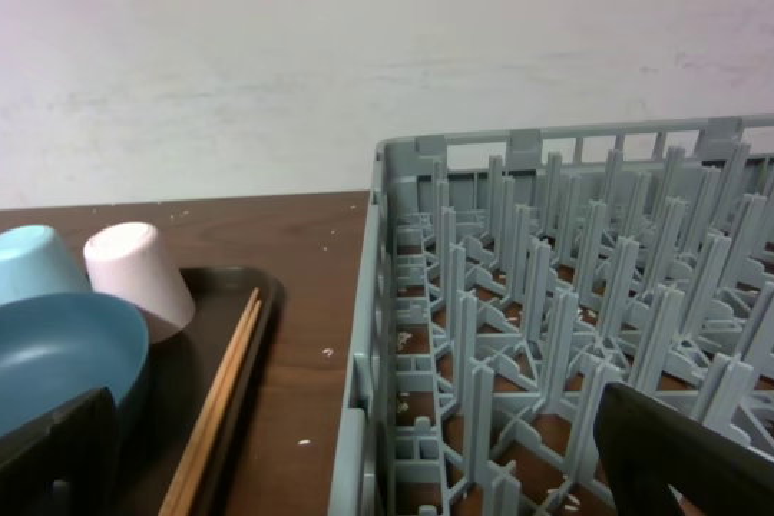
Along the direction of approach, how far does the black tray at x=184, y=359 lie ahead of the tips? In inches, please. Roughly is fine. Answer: 9 inches
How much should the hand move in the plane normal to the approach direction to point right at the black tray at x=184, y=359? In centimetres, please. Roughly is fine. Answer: Left 14 centimetres and down 15 centimetres
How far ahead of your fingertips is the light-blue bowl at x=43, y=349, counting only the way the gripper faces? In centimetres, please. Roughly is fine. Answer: 22 centimetres
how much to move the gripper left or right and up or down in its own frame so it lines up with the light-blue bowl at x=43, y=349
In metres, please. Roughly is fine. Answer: Left 0.25 metres and down 0.14 metres
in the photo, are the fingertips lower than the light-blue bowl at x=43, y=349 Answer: Yes
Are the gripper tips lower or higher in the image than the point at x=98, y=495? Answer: Higher
